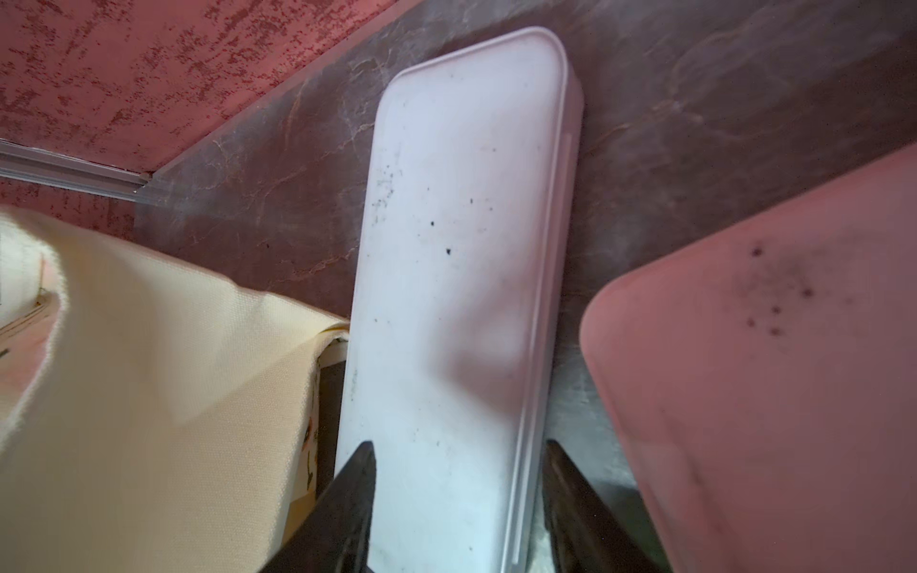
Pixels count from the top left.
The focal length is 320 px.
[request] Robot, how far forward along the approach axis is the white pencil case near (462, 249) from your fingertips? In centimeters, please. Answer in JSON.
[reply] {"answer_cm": 4.7}
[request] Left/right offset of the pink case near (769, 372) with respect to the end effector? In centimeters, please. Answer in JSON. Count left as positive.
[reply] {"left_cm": -6.9}
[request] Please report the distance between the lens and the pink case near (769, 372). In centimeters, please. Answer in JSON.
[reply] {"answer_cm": 7.0}
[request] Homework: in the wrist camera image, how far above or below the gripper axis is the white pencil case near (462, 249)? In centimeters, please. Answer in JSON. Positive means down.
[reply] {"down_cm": -4.5}
